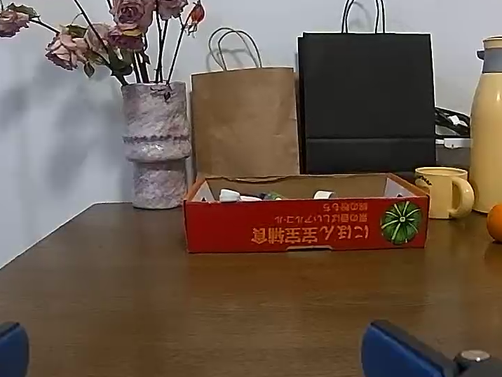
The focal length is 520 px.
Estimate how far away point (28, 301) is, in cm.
54.6
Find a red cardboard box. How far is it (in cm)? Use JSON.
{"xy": [307, 215], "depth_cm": 67.3}
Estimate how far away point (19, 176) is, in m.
1.158
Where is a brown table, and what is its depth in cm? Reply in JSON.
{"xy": [235, 312], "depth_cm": 50.3}
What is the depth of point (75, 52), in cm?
87.6
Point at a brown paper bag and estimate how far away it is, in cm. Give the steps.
Position in the image: (244, 122)
Endpoints: (192, 105), (295, 101)
Size in pixels = √((295 - 192)² + (105 - 101)²) = 103 px
True size ≈ 21.0 cm
Distance = focal length × true size / size in pixels = 520 × 21.0 / 103 = 106.0 cm
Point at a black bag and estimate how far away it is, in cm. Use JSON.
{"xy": [367, 101], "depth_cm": 93.6}
